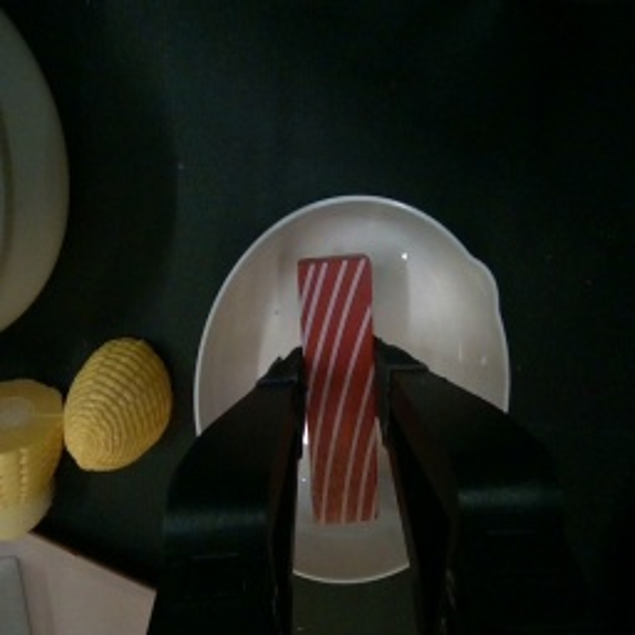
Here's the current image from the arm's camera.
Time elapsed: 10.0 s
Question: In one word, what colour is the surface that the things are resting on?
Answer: Black

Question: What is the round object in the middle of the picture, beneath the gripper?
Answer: It is a white bowl with a small spout on its rim.

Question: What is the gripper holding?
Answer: A red block with white stripes

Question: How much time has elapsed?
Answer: 10.0 seconds

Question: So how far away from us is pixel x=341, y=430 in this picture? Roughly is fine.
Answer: 136 millimeters

